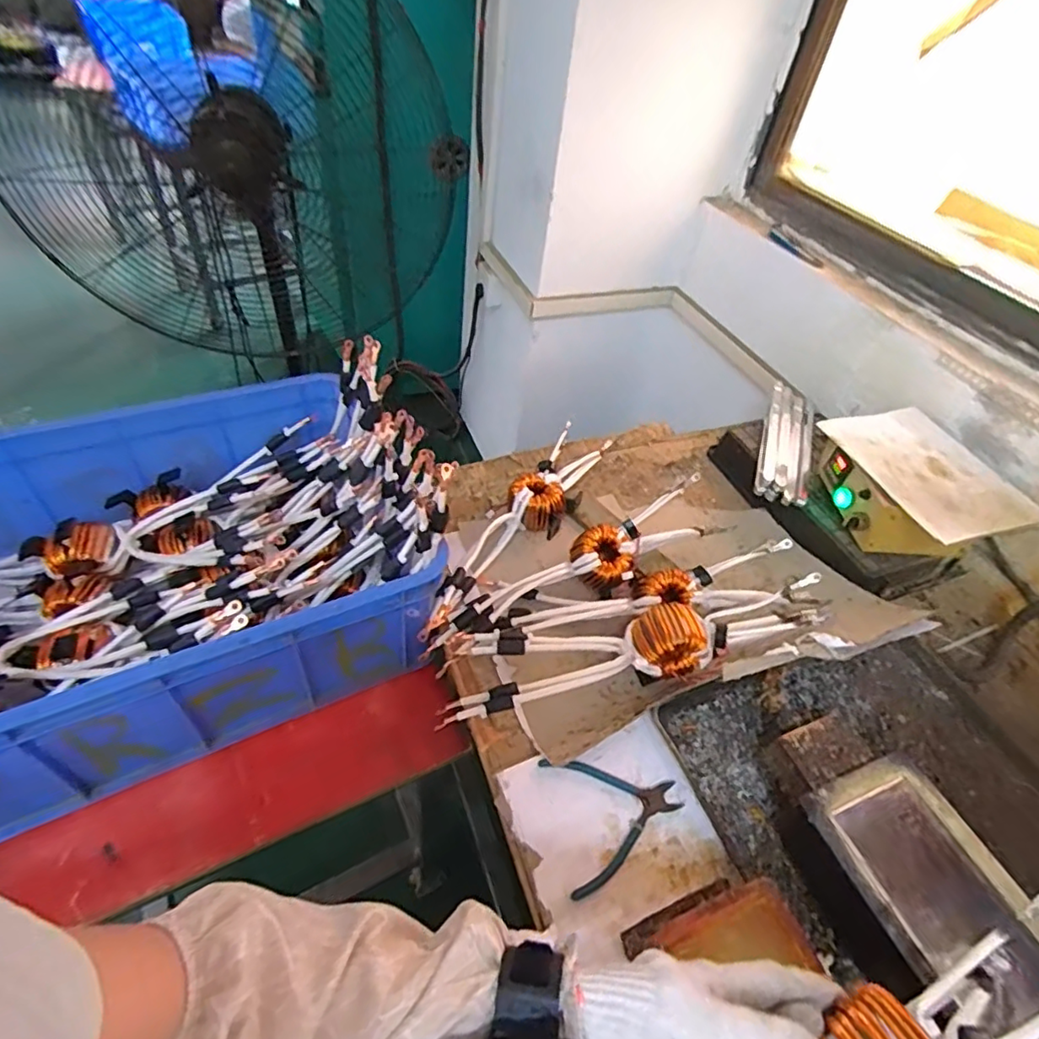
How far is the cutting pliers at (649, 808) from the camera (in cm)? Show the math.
Edge pixels: (673, 781), (570, 899)
Physical size parallel to the image plane ≈ 15.9 cm
Size in pixels = sqrt((673 - 570)^2 + (899 - 781)^2) = 157 px
Focal length ≈ 580 px
Depth = focal length * physical size / size in pixels = 580 * 15.9 / 157 = 58.7 cm
